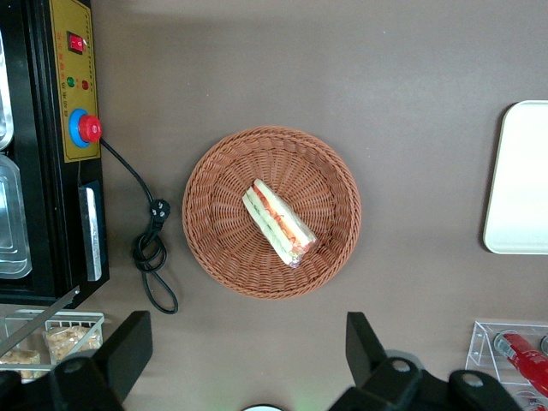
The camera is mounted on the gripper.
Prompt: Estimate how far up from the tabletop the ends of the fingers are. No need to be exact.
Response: 43 cm.

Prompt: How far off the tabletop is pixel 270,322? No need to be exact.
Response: 0 cm.

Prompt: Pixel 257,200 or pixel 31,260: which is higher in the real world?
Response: Pixel 31,260.

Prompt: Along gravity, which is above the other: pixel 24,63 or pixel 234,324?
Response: Pixel 24,63.

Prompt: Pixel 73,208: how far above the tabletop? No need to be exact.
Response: 11 cm.

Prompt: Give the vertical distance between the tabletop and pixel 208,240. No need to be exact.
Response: 3 cm.

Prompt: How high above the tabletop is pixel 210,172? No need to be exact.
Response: 4 cm.

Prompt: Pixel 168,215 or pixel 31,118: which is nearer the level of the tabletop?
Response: Pixel 168,215.

